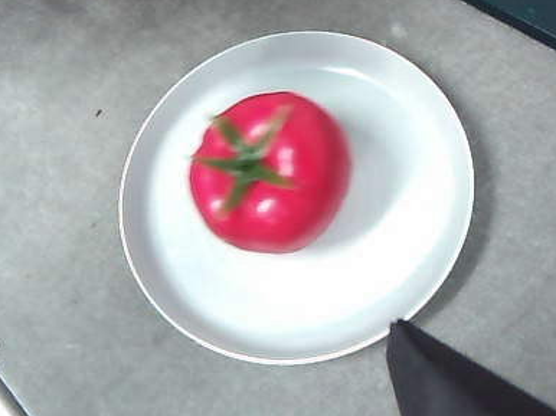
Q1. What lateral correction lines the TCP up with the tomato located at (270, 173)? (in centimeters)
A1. Right 3.7cm.

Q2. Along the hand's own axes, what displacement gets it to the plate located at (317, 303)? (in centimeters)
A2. Right 6.4cm; down 10.1cm; forward 18.0cm.

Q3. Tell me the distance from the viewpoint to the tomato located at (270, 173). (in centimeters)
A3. 30.7cm.

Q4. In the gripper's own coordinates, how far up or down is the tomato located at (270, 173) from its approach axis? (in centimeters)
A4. Down 3.3cm.

